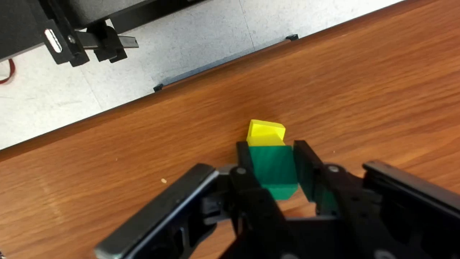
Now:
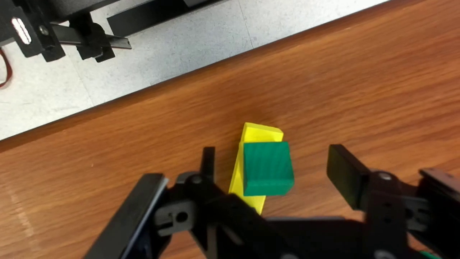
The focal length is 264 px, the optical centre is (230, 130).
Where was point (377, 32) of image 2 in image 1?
[370, 39]
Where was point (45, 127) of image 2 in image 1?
[73, 126]
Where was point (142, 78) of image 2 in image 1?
[143, 72]
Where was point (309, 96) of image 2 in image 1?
[310, 95]
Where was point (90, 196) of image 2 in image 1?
[114, 187]
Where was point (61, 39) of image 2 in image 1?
[84, 45]
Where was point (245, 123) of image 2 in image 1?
[252, 121]
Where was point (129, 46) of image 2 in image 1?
[137, 45]
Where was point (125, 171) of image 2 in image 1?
[146, 164]
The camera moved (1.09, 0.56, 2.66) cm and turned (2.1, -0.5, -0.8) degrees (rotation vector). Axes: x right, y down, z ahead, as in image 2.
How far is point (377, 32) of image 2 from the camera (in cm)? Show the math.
Match in image 1: (370, 39)
Lens distortion: small
Without the rotation = (370, 39) rotated by (-2.1, 0.5, 0.8) degrees = (372, 51)
Parallax in y = 51 - 32 = 19 px
Pixels from centre = 51 - 130 = -79 px
Depth = (focal length * move down - pixels from centre * move ahead) / parallax = (264 * 0.56 - (-79) * 2.66) / 19 = (147.84 - (-210.14)) / 19 = 357.98 / 19 = 18.8 cm
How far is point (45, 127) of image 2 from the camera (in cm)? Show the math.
Match in image 1: (73, 126)
Lens distortion: small
Without the rotation = (73, 126) rotated by (-2.1, 0.5, 0.8) degrees = (76, 134)
Parallax in x = 76 - 45 = 31 px
Pixels from centre = 76 - 230 = -154 px
Depth = (focal length * move right - pixels from centre * move ahead) / parallax = (264 * 1.09 - (-154) * 2.66) / 31 = (287.76 - (-409.64)) / 31 = 697.4 / 31 = 22.5 cm
